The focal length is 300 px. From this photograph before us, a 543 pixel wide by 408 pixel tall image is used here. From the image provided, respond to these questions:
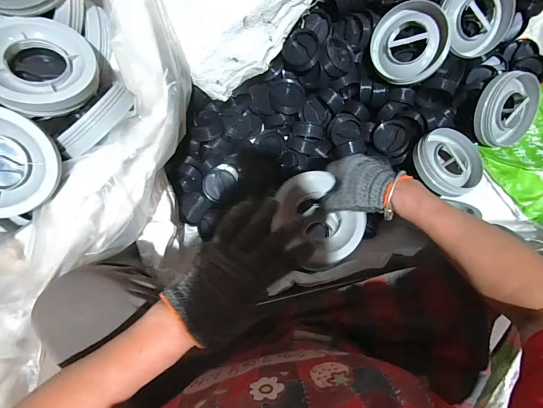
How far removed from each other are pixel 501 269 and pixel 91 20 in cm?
62.0

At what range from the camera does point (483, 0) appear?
0.556 meters

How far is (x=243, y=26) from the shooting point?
0.468m

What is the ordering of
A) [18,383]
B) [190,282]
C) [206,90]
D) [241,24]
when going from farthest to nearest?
[206,90] → [241,24] → [18,383] → [190,282]

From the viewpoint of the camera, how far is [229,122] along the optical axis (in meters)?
0.640

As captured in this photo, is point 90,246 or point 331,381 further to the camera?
point 90,246

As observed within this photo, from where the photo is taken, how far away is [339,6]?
56.4 centimetres

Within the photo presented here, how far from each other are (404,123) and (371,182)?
1.004 ft

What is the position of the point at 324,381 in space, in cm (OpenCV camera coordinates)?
(4.5, 14.8, 24.4)

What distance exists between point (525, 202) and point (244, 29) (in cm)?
59.9

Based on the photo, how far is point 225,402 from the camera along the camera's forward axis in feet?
0.790

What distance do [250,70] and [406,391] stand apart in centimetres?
49.6

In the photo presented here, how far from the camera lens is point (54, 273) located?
0.381m

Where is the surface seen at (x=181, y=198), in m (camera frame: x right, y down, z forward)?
(-0.188, -0.011, 0.636)

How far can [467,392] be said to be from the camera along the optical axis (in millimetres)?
360

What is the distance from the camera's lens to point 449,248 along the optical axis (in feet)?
1.078

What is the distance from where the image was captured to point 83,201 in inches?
17.17

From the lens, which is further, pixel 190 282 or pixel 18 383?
pixel 18 383

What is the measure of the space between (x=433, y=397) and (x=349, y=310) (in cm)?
18.2

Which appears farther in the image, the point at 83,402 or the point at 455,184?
the point at 455,184

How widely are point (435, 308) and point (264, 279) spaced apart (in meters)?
0.254

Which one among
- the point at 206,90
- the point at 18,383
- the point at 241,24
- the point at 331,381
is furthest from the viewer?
the point at 206,90

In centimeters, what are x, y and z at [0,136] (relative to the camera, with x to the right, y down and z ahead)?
(-33.5, -8.3, 38.7)
